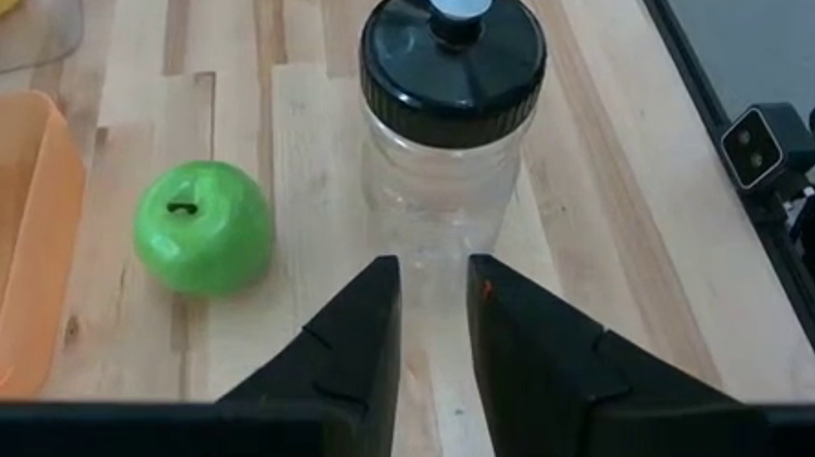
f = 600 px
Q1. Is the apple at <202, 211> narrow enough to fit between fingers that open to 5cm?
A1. no

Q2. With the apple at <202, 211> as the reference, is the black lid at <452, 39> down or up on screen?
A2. up

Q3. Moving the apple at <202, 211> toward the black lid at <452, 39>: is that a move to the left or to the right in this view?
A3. right

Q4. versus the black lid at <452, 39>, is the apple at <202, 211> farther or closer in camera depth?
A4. farther

